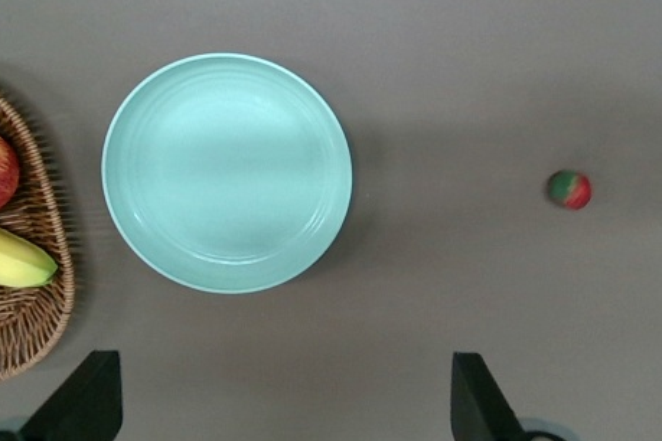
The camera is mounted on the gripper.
<question>to reach the pale mint plate at (227, 157) do the jaws go right?</question>
<answer>nope</answer>
<question>From the jaws, how far left or right is the wicker basket at (9, 327)?</question>
<answer>26.4 centimeters left</answer>
<question>How much does the wrist need to advance for the fingertips to be even with the pale mint plate at (227, 157)?</question>
<answer>roughly 30.0 centimeters</answer>
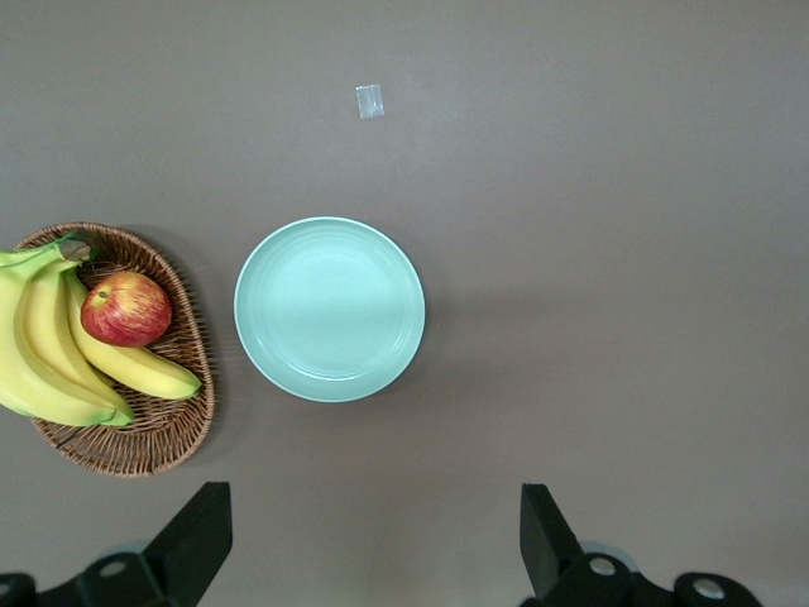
<question>to reach the pale mint plate at (330, 296) do the jaws go right?</question>
<answer>nope</answer>
<question>How much does the wrist need to advance for the fingertips to be even with the pale mint plate at (330, 296)?</question>
<answer>roughly 36.7 centimeters</answer>
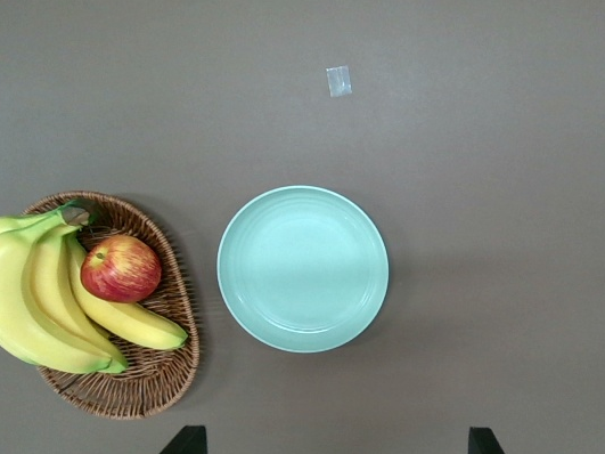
<question>to reach the pale mint plate at (301, 259) do the jaws go right?</question>
<answer>nope</answer>
<question>How much does the wrist need to advance for the fingertips to be even with the pale mint plate at (301, 259)?</question>
<answer>roughly 36.8 centimeters</answer>
